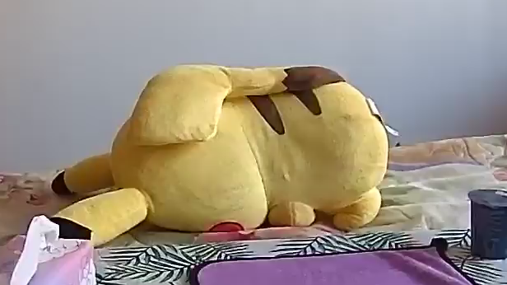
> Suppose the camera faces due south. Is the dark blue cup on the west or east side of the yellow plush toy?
West.
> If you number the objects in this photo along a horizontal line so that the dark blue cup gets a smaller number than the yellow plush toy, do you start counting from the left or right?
Right.
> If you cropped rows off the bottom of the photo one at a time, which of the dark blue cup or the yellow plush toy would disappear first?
The dark blue cup.
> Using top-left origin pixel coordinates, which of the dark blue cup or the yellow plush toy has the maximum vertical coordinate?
The dark blue cup.
